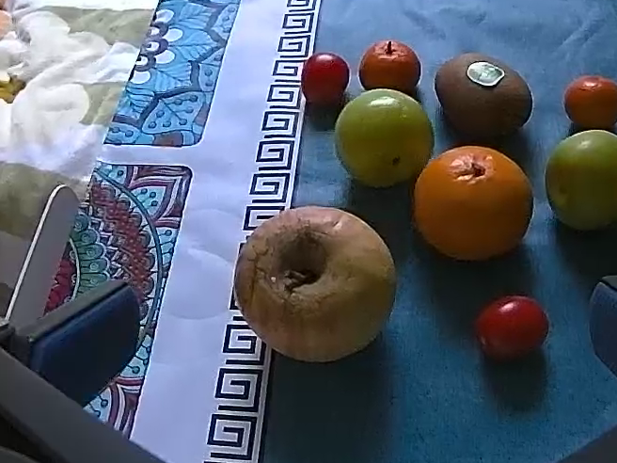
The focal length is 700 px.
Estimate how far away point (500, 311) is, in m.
0.321
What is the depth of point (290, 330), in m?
0.296
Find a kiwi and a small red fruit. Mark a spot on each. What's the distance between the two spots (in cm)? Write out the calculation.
Kiwi: at (482, 104), depth ≈ 40.4 cm
Small red fruit: at (514, 326), depth ≈ 31.5 cm
Offset across the image ≈ 10.6 cm
Depth offset = 40.4 - 31.5 = 8.9 cm
Distance = √(offset across the image² + depth offset²) = √(10.6² + 8.9²) = 13.8 cm
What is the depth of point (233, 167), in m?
0.422
